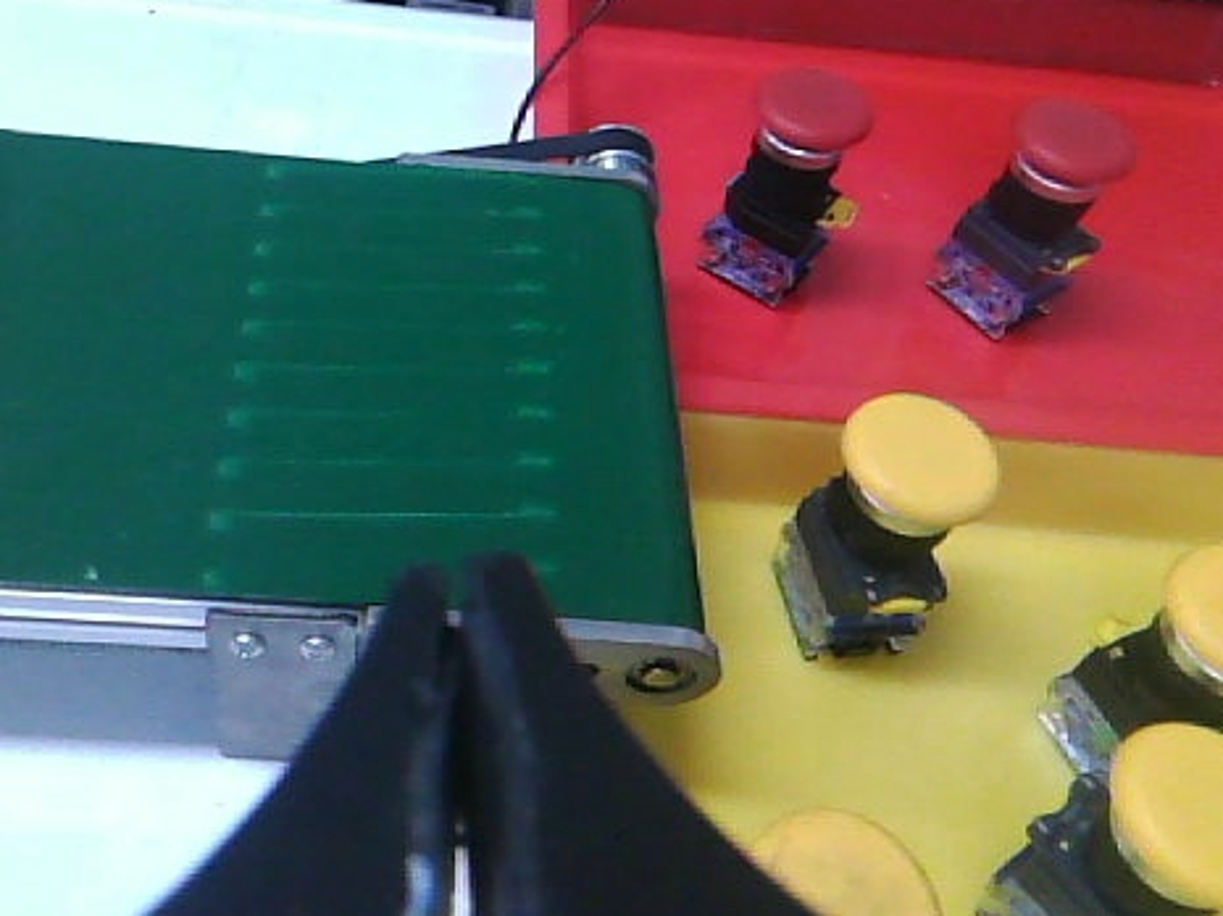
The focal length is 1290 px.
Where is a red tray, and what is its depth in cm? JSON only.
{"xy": [1166, 351], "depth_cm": 45.2}
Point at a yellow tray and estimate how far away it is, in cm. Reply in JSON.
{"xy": [921, 740], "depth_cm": 34.7}
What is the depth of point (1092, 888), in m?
0.29
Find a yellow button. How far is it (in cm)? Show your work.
Position in the image: (1208, 825)
Edge pixels: (1207, 730), (1207, 909)
Apparent size = 909 − 730 = 179 px
True size ≈ 3.6 cm
Depth = focal length × true size / apparent size = 1290 × 3.6 / 179 = 25.9 cm
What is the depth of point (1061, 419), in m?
0.39
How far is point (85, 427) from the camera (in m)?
0.31
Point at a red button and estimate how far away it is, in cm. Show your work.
Position in the image: (816, 109)
Edge pixels: (758, 110), (871, 110)
Apparent size = 871 − 758 = 113 px
True size ≈ 3.5 cm
Depth = focal length × true size / apparent size = 1290 × 3.5 / 113 = 40.0 cm
